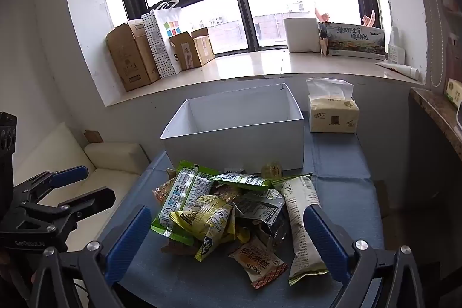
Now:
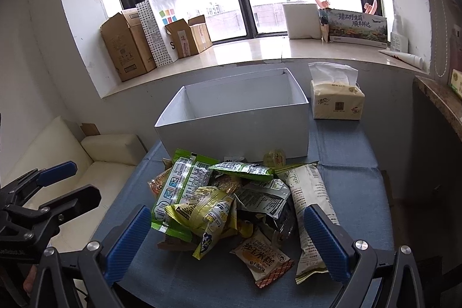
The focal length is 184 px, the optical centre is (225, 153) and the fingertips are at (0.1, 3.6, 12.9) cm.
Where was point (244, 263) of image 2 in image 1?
[241, 266]
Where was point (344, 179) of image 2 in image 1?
[337, 189]
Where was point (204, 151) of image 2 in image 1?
[206, 163]
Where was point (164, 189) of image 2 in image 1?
[169, 197]
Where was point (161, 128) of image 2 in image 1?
[166, 140]
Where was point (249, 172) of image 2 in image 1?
[247, 183]
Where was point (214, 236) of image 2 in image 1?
[214, 240]
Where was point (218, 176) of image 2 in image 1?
[219, 186]
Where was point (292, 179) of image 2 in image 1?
[287, 189]
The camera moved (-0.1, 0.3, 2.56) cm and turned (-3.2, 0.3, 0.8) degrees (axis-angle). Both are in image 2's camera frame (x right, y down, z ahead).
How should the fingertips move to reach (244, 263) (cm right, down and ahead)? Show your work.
Same point in image 1: (241, 266)
Lens distortion: too large to triangulate
Depth by eye ≈ 22.7 cm
Right of the camera ≈ 2.7 cm
Down from the camera ≈ 15.5 cm
From the fingertips = (right, down, depth) - fingertips = (2.7, 15.5, 22.7) - (0.1, 3.6, 12.9) = (2.6, 11.9, 9.8) cm
Between the fingers? no
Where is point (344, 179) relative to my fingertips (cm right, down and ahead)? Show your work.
Same point in image 1: (337, 189)
Lens distortion: too large to triangulate
Depth by eye ≈ 27.8 cm
Right of the camera ≈ 21.3 cm
Down from the camera ≈ 4.6 cm
From the fingertips = (right, down, depth) - fingertips = (21.3, 4.6, 27.8) - (0.1, 3.6, 12.9) = (21.2, 1.0, 14.9) cm
Between the fingers? no
